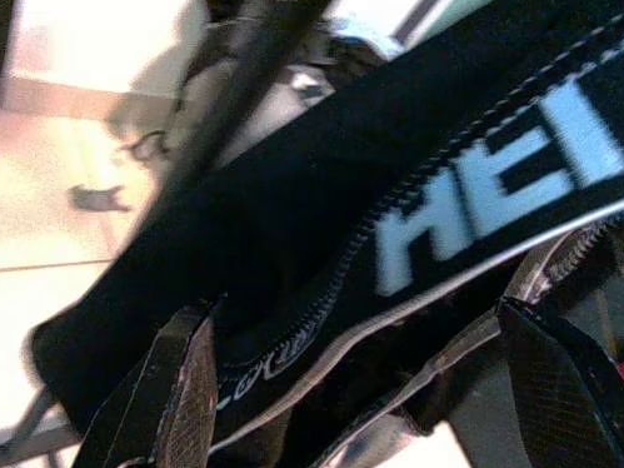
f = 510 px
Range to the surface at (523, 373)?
0.095 meters or so.
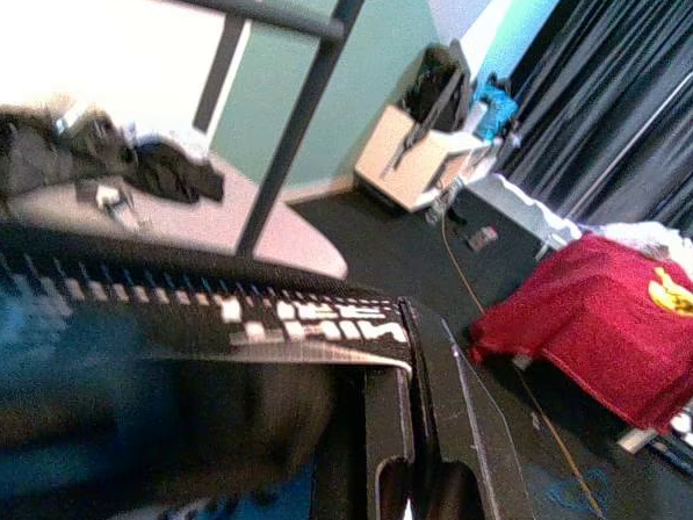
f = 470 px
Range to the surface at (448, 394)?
0.072 meters or so.
